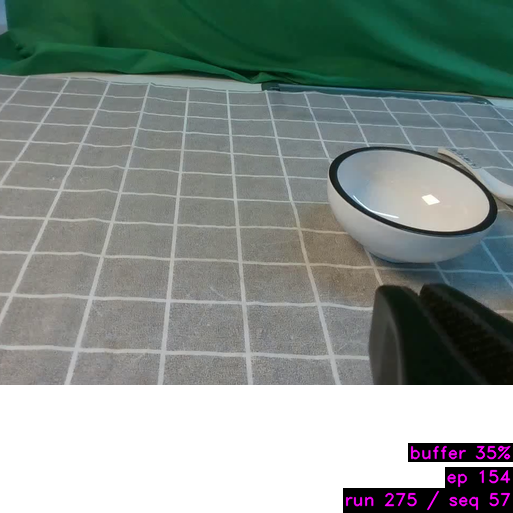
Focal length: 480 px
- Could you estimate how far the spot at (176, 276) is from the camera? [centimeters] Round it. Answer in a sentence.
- Relative to the camera, the spot at (176, 276) sits at a depth of 32 cm.
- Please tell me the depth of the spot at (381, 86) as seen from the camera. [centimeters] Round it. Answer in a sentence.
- From the lens, the spot at (381, 86) is about 65 cm away.
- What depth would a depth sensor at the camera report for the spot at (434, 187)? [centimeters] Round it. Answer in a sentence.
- Measured from the camera, the spot at (434, 187) is 38 cm away.
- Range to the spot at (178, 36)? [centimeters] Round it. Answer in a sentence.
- The spot at (178, 36) appears at a camera distance of 59 cm.
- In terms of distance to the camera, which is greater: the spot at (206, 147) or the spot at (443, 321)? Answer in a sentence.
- Seen from the camera, of the spot at (206, 147) and the spot at (443, 321) the further one is the spot at (206, 147).
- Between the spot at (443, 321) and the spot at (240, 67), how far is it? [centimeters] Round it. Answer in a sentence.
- The distance separating the spot at (240, 67) and the spot at (443, 321) is roughly 56 cm.
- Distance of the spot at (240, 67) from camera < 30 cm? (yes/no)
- no
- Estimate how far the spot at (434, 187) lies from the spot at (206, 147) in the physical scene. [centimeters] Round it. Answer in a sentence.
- As the crow flies, the spot at (206, 147) to the spot at (434, 187) is 21 cm.
